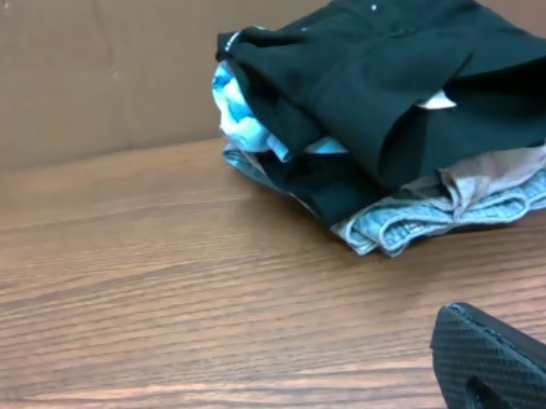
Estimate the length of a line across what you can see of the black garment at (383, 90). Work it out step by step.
Physical size ≈ 19.5 cm
Opposite edges: (268, 128), (543, 39)
Size in the image = sqrt((543 - 268)^2 + (128 - 39)^2) = 289 px
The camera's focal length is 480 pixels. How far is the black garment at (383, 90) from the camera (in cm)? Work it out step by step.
Depth = focal length * physical size / size in the image = 480 * 19.5 / 289 = 32.4 cm
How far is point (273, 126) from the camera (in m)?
0.356
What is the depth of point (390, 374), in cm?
28.5
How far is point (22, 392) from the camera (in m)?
0.318
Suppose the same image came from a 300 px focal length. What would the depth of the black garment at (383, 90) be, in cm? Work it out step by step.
Depth = focal length * physical size / size in the image = 300 * 19.5 / 289 = 20.2 cm
